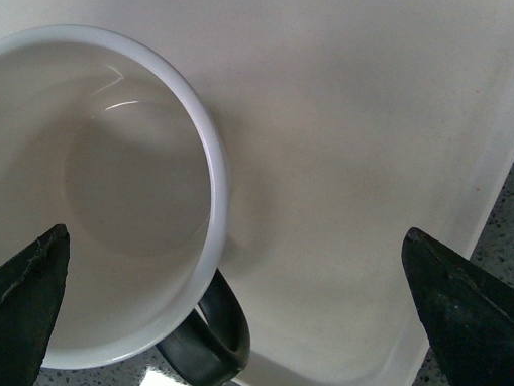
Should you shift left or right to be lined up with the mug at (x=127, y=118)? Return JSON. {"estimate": "left"}
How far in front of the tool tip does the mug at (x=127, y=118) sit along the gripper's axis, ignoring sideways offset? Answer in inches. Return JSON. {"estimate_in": 4.1}
